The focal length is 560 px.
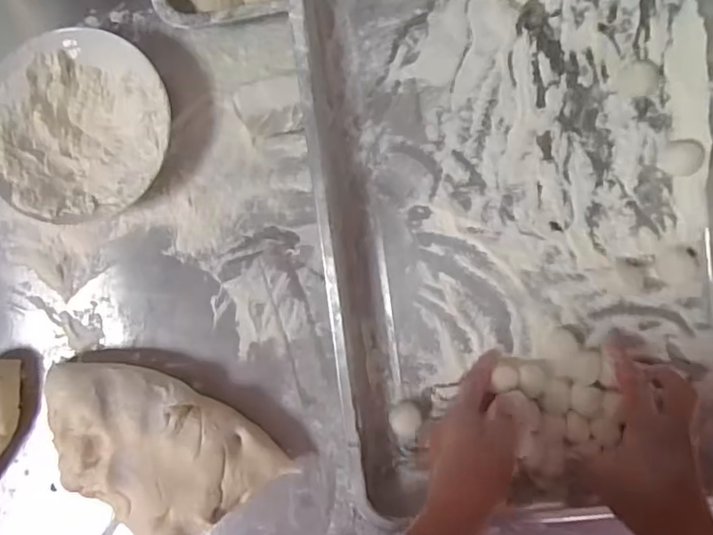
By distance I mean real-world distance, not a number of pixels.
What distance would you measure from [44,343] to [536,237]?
467 millimetres

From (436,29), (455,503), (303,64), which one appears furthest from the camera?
(436,29)

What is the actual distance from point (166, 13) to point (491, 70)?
287 millimetres

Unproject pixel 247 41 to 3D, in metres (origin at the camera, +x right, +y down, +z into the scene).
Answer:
(-0.105, -0.217, 0.533)

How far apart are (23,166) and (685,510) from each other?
23.39 inches

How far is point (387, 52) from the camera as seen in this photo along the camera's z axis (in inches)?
18.68

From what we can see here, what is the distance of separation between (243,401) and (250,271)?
4.81 inches

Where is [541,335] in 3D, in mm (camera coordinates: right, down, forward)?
(157, 58, 497)

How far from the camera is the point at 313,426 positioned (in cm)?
51.4

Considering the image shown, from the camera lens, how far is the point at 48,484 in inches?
20.18

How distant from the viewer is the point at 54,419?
0.452 meters

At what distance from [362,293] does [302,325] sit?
0.069 metres

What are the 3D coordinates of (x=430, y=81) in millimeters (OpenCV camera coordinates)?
(60, -155, 478)

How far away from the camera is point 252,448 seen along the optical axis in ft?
1.545

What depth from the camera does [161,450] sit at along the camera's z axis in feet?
1.463

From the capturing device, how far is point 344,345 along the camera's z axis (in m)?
0.454

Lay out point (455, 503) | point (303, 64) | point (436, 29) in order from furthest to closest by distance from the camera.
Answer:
point (436, 29) → point (303, 64) → point (455, 503)

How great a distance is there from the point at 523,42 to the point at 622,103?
96 mm

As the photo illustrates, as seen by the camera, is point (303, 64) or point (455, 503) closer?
point (455, 503)

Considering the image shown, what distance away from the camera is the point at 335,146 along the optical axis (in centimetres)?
47.8

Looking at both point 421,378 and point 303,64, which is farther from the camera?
point 421,378

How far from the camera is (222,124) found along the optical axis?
1.736ft
